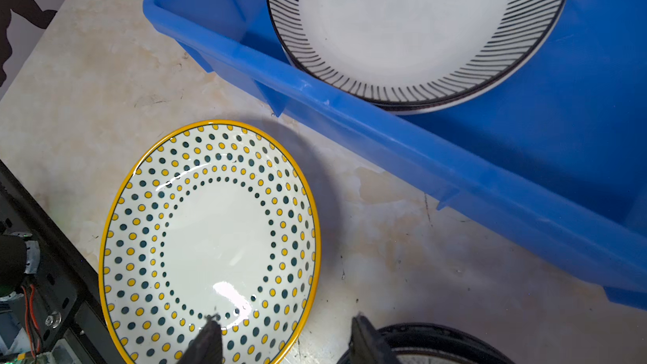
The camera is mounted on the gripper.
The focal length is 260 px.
Q1. Sorting detections by x descending, would the dotted plate at x=211, y=250 come before or after an object sitting exactly at the image centre?
A1. after

Q2. To move the blue bin at x=548, y=157 off the picture by the shortest route, should it be slid left or right?
A2. right

Q3. Sorting the image centre and the blue bin at x=548, y=157 by x descending, which comes first, the centre or the object?
A3. the object

